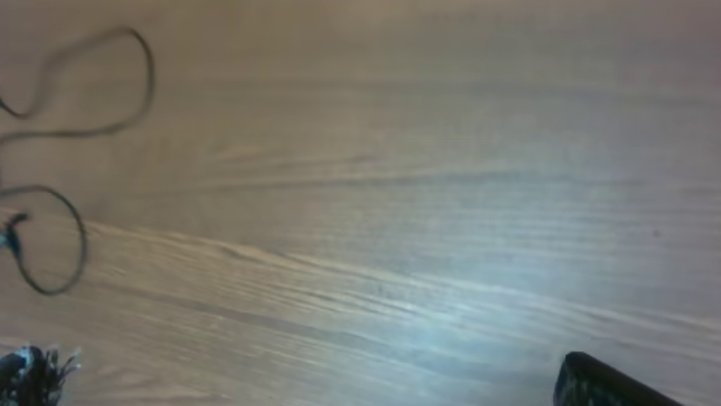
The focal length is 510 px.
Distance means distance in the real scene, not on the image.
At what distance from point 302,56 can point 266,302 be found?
0.301m

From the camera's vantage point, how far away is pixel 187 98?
64.5cm

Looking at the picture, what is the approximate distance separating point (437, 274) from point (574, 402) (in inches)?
16.83

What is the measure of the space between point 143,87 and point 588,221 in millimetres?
568

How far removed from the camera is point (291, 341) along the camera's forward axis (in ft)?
1.746

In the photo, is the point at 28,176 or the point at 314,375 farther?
the point at 28,176

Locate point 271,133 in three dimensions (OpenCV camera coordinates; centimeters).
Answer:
(-10.9, -8.5, 60.3)

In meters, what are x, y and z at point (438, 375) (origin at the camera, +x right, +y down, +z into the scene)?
(0.074, 0.164, 0.493)

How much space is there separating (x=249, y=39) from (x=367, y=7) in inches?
6.25

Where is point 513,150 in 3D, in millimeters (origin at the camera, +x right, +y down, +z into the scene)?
(156, -55, 533)

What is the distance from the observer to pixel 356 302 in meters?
0.528

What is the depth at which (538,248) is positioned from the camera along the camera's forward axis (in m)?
0.503

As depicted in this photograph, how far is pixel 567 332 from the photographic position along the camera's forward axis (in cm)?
47.9

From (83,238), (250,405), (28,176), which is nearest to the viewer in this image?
(250,405)

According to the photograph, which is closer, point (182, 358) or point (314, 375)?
point (314, 375)

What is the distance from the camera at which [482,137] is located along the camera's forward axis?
544mm

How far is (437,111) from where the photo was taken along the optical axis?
56.2cm

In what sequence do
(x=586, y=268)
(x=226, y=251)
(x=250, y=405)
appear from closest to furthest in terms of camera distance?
(x=586, y=268) < (x=250, y=405) < (x=226, y=251)

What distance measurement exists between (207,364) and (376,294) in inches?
8.04

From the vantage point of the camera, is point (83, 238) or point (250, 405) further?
point (83, 238)

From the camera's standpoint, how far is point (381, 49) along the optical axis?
599 millimetres

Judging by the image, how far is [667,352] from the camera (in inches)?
18.08

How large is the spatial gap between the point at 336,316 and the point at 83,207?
0.378 m
